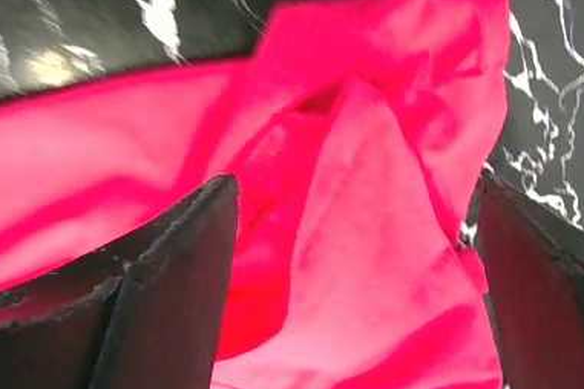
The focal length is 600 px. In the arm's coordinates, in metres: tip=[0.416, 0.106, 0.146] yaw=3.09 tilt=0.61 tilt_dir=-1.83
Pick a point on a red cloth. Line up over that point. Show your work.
Red cloth: pixel (357, 126)
Spot straight below the gripper: (319, 88)
Error right in the picture ≈ 0.015 m
Error up in the picture ≈ -0.013 m
Picture right, in the arm's axes = (cos(yaw), sin(yaw)) = (cos(3.09), sin(3.09)) = (-0.999, 0.052)
Picture up, in the arm's axes = (-sin(yaw), cos(yaw)) = (-0.052, -0.999)
Move = error right * picture right + error up * picture up = 0.015 * (-0.999, 0.052) + (-0.013) * (-0.052, -0.999) = (-0.014, 0.014) m
Goal = tip + move = (0.416, 0.106) + (-0.014, 0.014) = (0.402, 0.120) m
Distance to move = sqrt((-0.014)^2 + 0.014^2) = 0.01980 m
Lined up to begin with (within 0.02 m)? 0.01980 < 0.02, so yes
